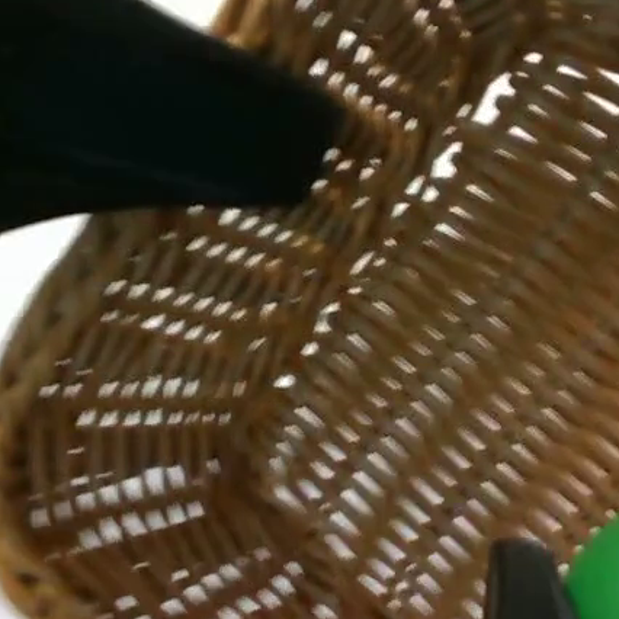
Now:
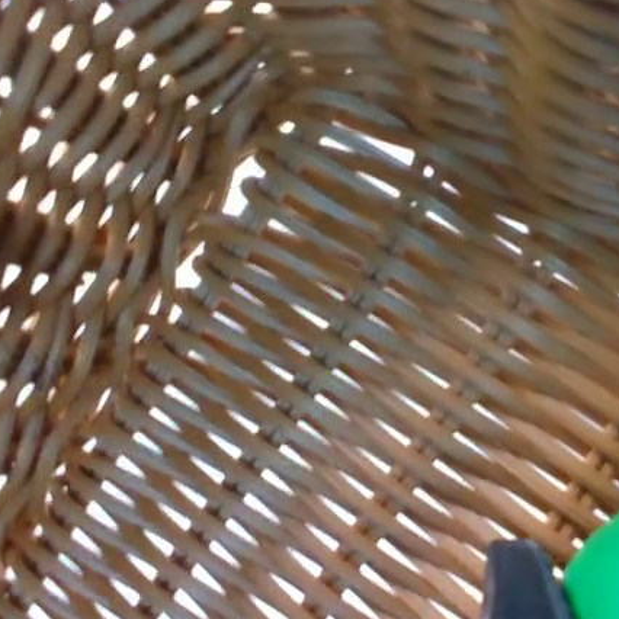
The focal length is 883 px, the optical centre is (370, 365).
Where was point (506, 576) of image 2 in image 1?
on the gripper
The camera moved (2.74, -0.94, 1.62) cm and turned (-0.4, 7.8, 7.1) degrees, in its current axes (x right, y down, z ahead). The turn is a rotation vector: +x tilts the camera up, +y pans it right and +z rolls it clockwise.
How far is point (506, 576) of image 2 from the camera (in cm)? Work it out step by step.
Same point in image 1: it moves with the camera, so can't triangulate
Estimated depth: about 10.6 cm
